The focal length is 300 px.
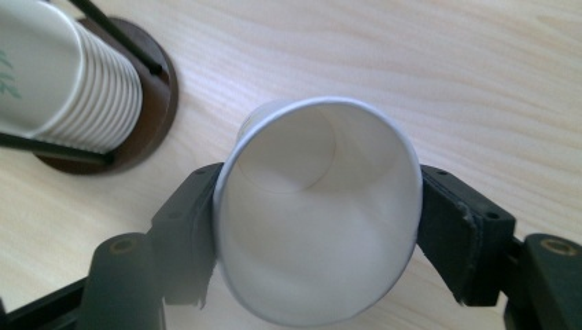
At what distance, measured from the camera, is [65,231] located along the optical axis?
0.641 ft

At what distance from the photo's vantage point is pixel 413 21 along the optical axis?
0.633 ft

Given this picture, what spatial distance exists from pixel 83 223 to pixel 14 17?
129mm

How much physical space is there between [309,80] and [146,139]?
4.32 inches

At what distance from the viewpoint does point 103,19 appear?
0.451ft

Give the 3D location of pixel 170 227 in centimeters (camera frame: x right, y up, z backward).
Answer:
(-2.6, -1.4, -6.5)

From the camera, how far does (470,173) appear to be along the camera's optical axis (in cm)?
18.2

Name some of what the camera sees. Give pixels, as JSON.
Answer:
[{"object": "single white paper cup", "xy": [316, 212]}]

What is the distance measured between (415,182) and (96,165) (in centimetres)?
18.4

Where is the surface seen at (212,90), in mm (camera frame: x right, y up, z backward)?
(-52, 49, -198)

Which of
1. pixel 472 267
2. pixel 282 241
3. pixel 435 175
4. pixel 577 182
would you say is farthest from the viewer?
pixel 577 182

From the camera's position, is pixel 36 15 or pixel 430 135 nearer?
pixel 36 15

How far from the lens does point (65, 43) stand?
0.433 feet

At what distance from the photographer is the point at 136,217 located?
19.3 cm

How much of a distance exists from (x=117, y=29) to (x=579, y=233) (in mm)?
278

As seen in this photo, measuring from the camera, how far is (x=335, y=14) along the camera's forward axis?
0.646 ft

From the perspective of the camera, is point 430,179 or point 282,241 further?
point 282,241

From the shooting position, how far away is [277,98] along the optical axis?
19.4 centimetres
